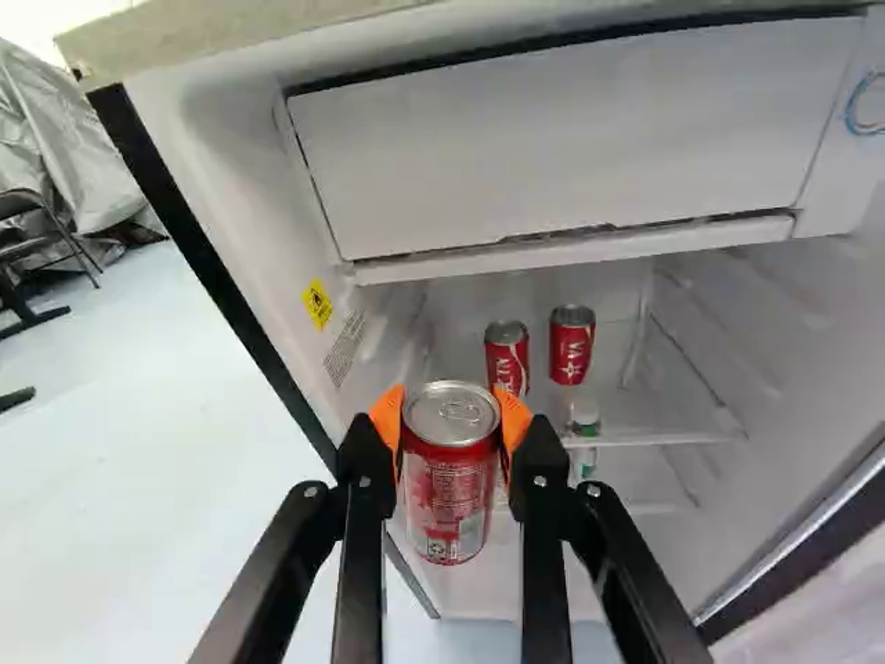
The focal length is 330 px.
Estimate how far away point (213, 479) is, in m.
0.865
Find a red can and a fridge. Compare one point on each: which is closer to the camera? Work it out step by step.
Red can: at (573, 321), depth: about 41.8 cm
Fridge: at (382, 186), depth: about 22.5 cm
Depths: 22.5 < 41.8
Closer to the camera: fridge
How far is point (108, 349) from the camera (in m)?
1.556
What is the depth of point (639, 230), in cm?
25.2
